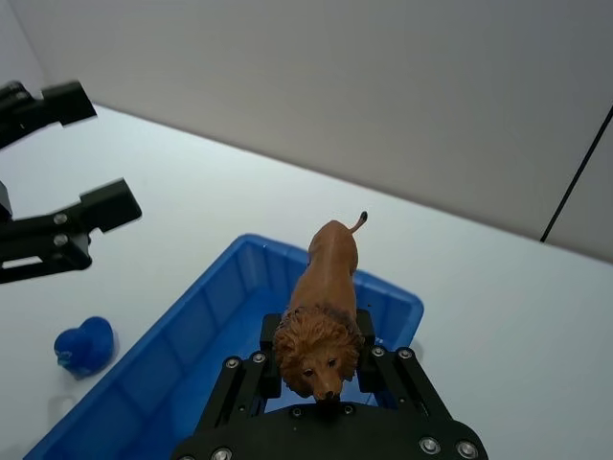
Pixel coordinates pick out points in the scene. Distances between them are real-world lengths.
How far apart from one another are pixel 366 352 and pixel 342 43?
388 mm

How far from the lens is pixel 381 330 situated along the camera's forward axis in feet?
1.099

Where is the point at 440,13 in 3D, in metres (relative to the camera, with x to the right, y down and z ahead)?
(0.131, -0.210, 0.363)

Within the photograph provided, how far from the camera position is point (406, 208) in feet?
1.614

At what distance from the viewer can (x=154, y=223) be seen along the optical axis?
0.493 meters

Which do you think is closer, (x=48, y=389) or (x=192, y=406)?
(x=192, y=406)

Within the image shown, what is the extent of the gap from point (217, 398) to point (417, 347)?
264 millimetres

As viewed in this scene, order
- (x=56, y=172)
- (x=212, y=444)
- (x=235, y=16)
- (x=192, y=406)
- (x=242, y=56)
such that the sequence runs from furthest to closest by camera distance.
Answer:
(x=56, y=172), (x=242, y=56), (x=235, y=16), (x=192, y=406), (x=212, y=444)

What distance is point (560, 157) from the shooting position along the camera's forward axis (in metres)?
0.381

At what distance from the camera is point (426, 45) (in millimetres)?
387

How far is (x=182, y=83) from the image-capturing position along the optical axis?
617 millimetres

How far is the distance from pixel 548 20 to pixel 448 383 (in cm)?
32.5

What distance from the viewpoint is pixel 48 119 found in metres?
0.190

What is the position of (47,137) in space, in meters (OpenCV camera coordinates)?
(-0.465, -0.168, 0.676)

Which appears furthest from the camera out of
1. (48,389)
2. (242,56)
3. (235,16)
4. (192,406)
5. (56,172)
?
(56,172)

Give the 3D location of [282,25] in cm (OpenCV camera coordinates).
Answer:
(-2.8, -25.3, 46.2)

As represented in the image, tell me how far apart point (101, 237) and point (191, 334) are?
9.28 inches

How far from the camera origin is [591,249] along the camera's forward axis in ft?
1.377

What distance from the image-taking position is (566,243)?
0.431 meters

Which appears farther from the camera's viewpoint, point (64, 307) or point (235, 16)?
point (235, 16)

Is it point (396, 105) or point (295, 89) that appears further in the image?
point (295, 89)

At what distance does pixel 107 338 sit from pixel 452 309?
33.3 centimetres

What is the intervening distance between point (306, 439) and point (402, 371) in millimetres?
52
